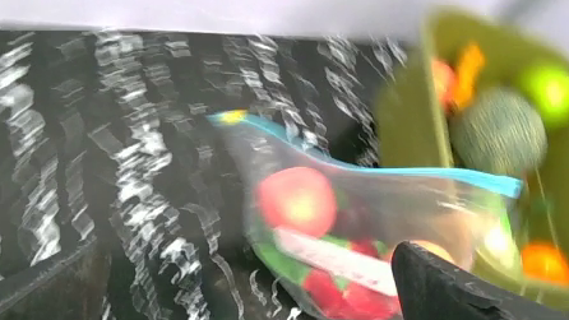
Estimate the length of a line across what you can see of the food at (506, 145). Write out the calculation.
Actual span ≈ 11.4 cm
Edge pixels: (472, 104), (528, 172)
Apparent span = √((528 - 472)² + (172 - 104)²) = 88 px
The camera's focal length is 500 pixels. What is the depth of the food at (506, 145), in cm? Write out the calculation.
Depth = focal length · actual span / apparent span = 500 · 11.4 / 88 = 64.8 cm
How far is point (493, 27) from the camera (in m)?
0.668
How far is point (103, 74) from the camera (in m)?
0.623
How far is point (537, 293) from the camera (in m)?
0.509
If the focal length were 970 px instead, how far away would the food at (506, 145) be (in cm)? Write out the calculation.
Depth = focal length · actual span / apparent span = 970 · 11.4 / 88 = 125.7 cm
